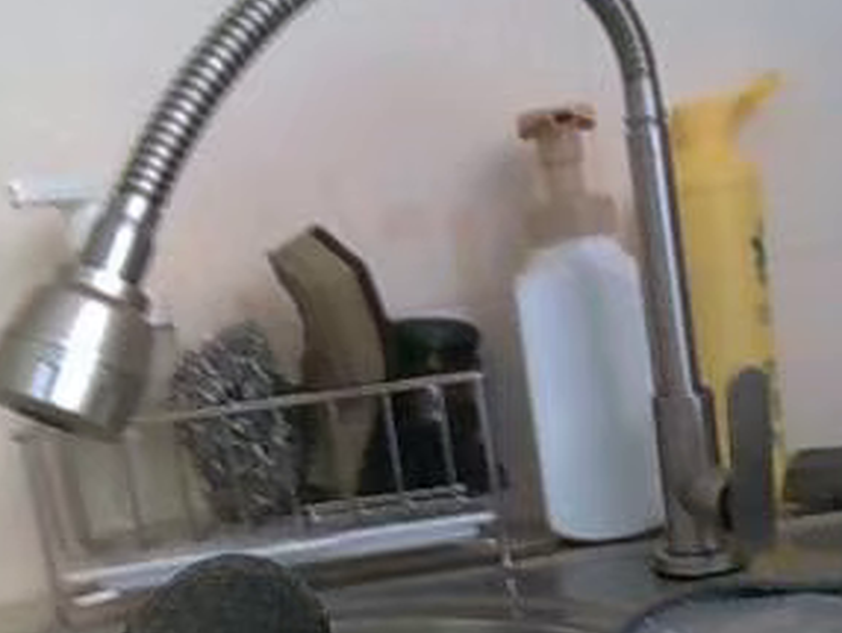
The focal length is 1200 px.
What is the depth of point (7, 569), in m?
0.591
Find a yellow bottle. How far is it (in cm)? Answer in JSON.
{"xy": [722, 210], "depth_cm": 54.1}
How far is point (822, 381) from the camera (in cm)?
60.2
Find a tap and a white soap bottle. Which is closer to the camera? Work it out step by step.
Tap: at (69, 360), depth ≈ 32.2 cm
White soap bottle: at (581, 284), depth ≈ 52.5 cm
Comparison: 32.2 < 52.5
Answer: tap
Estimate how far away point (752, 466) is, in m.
0.445
